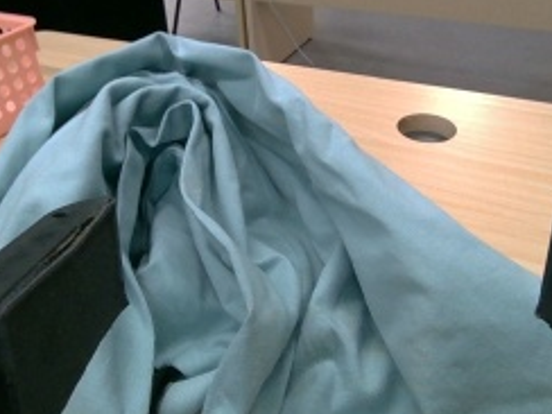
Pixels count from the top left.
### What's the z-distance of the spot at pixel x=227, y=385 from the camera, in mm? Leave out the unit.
169

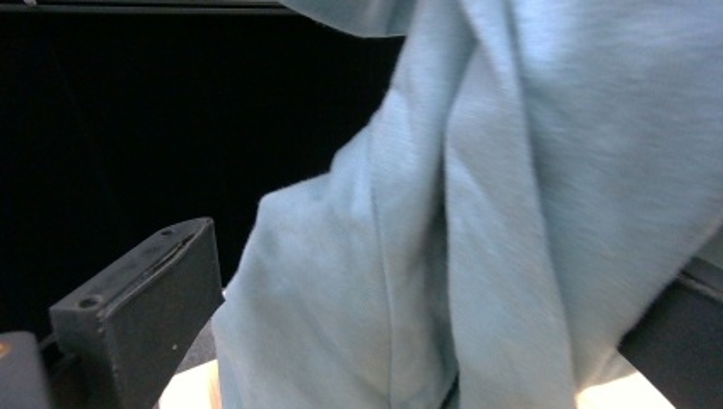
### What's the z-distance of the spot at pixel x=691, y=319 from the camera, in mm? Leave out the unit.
65

